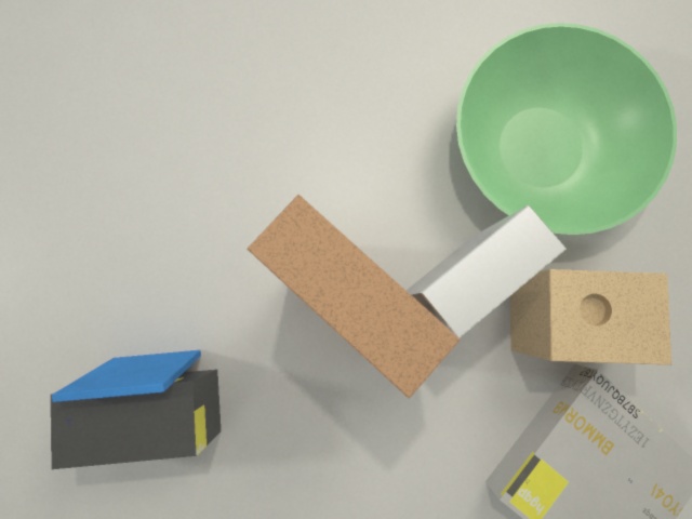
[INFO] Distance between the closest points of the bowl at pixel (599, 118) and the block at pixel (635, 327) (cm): 2.8 cm
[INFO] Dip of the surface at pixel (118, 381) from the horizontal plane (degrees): 79 degrees
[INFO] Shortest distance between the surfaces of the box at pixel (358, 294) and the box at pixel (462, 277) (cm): 0.6 cm
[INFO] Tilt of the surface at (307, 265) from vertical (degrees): 90 degrees
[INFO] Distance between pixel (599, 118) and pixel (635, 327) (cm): 17.8 cm
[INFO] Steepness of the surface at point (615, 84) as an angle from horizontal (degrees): 53 degrees
